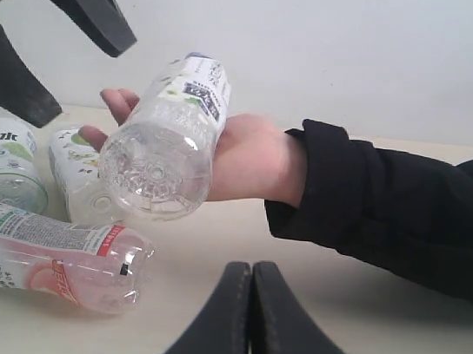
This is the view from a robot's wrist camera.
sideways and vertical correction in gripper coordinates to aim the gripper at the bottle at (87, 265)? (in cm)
10.6 left / 8.6 down
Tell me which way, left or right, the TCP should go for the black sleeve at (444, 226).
right
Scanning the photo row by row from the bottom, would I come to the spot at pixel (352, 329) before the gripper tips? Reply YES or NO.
YES
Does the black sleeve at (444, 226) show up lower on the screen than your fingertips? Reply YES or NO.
NO
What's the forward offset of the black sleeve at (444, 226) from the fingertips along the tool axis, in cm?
15.4
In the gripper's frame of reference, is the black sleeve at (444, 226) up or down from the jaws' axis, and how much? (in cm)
6.1 down
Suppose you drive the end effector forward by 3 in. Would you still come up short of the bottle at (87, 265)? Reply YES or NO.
YES
